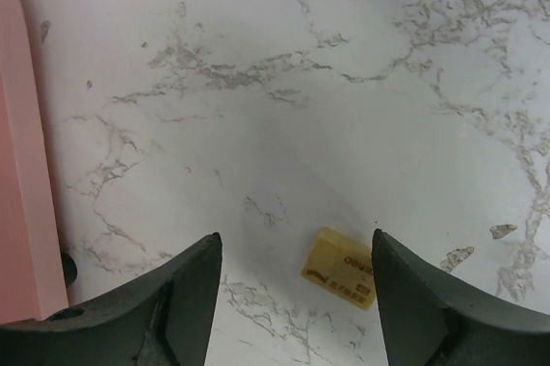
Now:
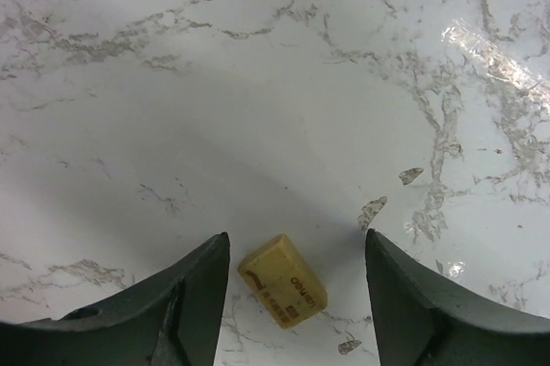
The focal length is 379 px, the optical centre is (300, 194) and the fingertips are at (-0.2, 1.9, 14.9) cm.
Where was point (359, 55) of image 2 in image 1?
[467, 109]
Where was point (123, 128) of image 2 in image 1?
[241, 147]
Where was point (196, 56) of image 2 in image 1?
[313, 93]
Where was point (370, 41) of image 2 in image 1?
[480, 98]
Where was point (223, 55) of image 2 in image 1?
[338, 95]
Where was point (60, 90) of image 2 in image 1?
[196, 108]
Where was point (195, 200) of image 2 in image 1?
[291, 219]
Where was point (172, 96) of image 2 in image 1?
[287, 125]
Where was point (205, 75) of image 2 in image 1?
[319, 110]
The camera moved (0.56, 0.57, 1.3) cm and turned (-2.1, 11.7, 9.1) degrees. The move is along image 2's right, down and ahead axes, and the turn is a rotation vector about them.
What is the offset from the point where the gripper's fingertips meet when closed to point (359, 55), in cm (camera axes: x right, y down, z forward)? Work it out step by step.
Same point in image 1: (467, 109)
Lens distortion: small
With the camera's turn undone = (467, 109) rotated by (2.1, -11.7, -9.1) degrees = (367, 82)
Parallax in y = 82 − 55 = 27 px
Pixels from centre = 82 − 194 = -112 px
Depth = (focal length × move down − pixels from centre × move ahead) ÷ parallax = (379 × 0.57 − (-112) × 1.3) ÷ 27 = (216.03 − (-145.6)) ÷ 27 = 361.63 ÷ 27 = 13.4 cm
Right of the camera = (x − centre x) × depth ÷ focal length = (359 − 300) × 13.4 ÷ 379 = 2.1 cm
Down from the camera = (y − centre y) × depth ÷ focal length = (55 − 194) × 13.4 ÷ 379 = -4.9 cm
From the fingertips = (right, down, depth) − fingertips = (2.1, -4.9, 13.4) − (-0.2, 1.9, 14.9) = (2.3, -6.8, -1.5) cm
If I closed now, would that point be between the fingertips? no
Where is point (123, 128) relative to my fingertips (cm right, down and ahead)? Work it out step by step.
Same point in image 1: (241, 147)
Lens distortion: small
With the camera's turn undone = (241, 147) rotated by (2.1, -11.7, -9.1) degrees = (149, 147)
Parallax in x = 149 − 123 = 26 px
Pixels from centre = 149 − 300 = -151 px
Depth = (focal length × move right − pixels from centre × move ahead) ÷ parallax = (379 × 0.56 − (-151) × 1.3) ÷ 26 = (212.24 − (-196.3)) ÷ 26 = 408.54 ÷ 26 = 15.7 cm
Right of the camera = (x − centre x) × depth ÷ focal length = (123 − 300) × 15.7 ÷ 379 = -7.3 cm
Down from the camera = (y − centre y) × depth ÷ focal length = (128 − 194) × 15.7 ÷ 379 = -2.7 cm
From the fingertips = (right, down, depth) − fingertips = (-7.3, -2.7, 15.7) − (-0.2, 1.9, 14.9) = (-7.1, -4.6, 0.8) cm
If I closed now, would that point be between the fingertips? no
